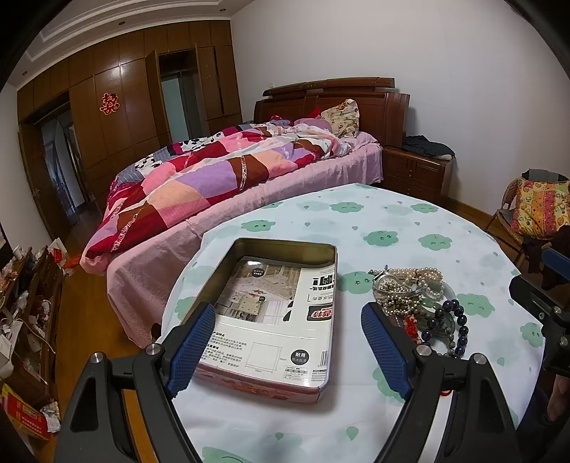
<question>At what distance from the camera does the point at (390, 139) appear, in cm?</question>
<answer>around 149.0 centimeters</answer>
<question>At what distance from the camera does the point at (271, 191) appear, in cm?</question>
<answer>around 100.9 centimeters</answer>
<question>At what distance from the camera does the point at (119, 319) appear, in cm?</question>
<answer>around 66.0 centimeters</answer>
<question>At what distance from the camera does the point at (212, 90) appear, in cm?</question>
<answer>around 258.9 centimeters</answer>
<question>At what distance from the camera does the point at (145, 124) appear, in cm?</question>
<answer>around 224.2 centimeters</answer>
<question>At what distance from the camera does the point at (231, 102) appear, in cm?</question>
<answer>around 295.2 centimeters</answer>
